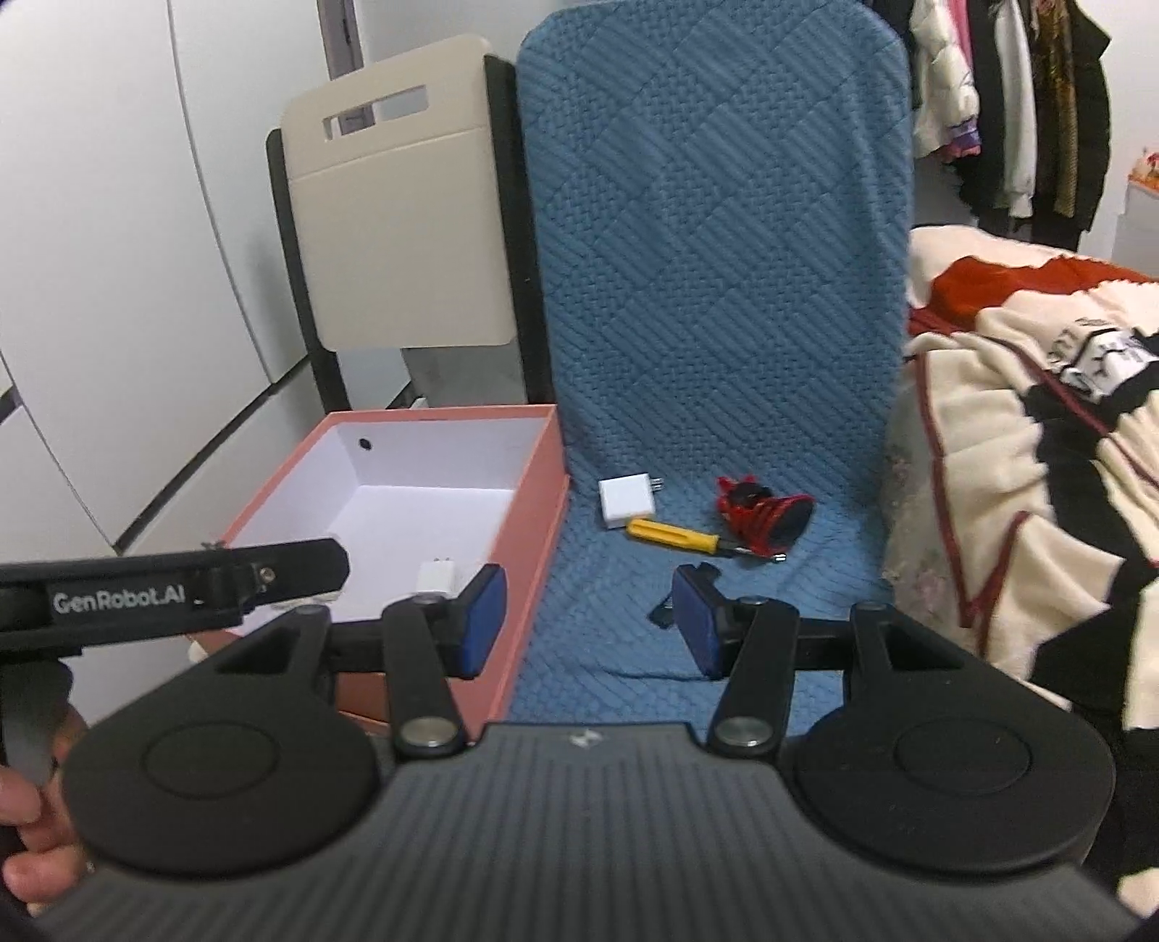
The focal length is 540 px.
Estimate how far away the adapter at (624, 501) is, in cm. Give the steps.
Physical size ≈ 5.6 cm
Opposite edges: (601, 505), (653, 497)
Apparent size = sqrt((653 - 601)^2 + (505 - 497)^2) = 53 px
Distance = focal length * physical size / apparent size = 540 * 5.6 / 53 = 57.1 cm
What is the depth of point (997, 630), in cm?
25.9
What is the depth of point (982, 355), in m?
0.403
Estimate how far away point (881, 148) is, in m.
0.368
